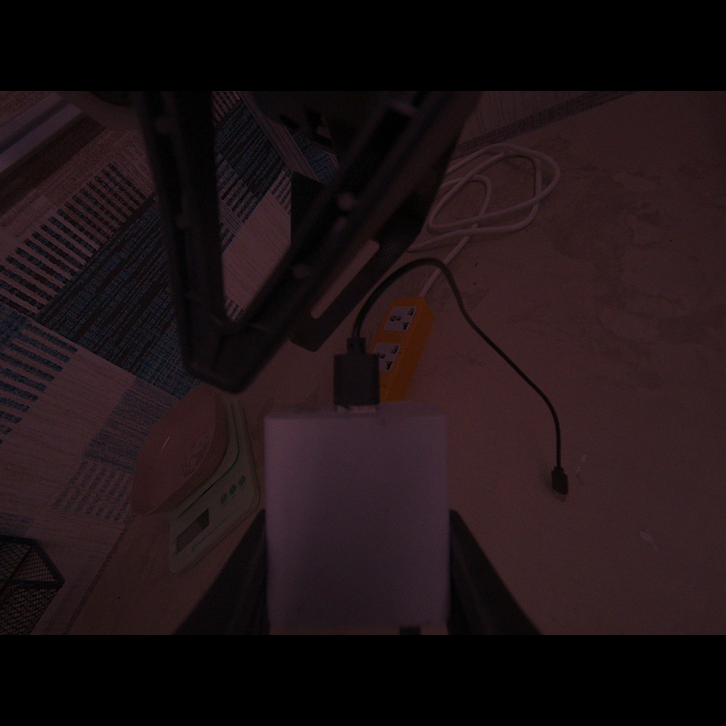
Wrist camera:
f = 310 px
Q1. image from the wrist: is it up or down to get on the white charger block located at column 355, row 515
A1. up

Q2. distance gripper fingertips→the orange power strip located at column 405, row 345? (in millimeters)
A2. 252

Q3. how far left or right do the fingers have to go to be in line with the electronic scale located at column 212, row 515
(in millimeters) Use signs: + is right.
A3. -178

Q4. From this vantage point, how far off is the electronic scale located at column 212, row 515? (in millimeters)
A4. 364

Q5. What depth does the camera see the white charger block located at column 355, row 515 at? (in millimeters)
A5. 68

